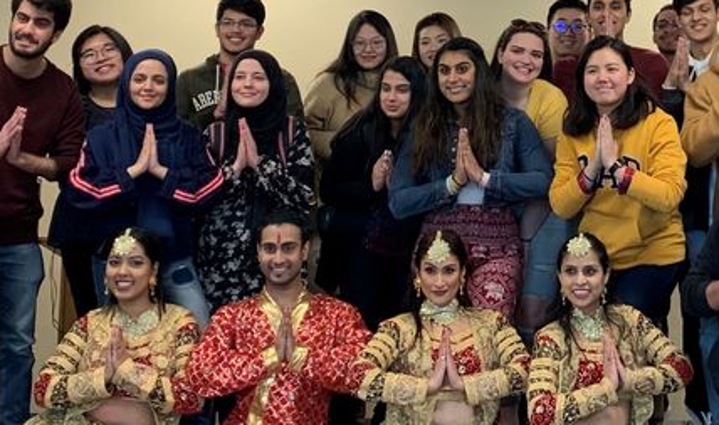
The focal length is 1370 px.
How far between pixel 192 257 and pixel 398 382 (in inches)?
36.9

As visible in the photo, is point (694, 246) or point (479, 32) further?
point (479, 32)

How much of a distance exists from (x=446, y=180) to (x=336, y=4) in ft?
12.4

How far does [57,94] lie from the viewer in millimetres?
4639

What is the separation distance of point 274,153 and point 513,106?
79 cm

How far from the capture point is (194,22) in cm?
793

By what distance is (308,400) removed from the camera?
400 centimetres

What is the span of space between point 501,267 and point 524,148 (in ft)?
1.28

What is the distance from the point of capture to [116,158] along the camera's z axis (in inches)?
169

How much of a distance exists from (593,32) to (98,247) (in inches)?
81.5

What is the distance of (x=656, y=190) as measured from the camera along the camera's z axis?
4.01 meters

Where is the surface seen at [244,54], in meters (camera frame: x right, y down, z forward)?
(-0.37, -0.51, 4.46)

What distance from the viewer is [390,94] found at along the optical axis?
4486 millimetres

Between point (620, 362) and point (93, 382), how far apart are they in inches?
59.6

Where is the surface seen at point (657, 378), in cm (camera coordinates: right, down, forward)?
(84, 47, 381)

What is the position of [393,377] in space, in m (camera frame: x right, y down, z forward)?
(0.10, 0.47, 3.85)

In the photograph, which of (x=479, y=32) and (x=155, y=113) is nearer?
(x=155, y=113)

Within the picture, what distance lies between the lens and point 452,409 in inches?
154

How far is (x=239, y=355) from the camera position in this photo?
3964 mm

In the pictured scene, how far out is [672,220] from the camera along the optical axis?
421 cm
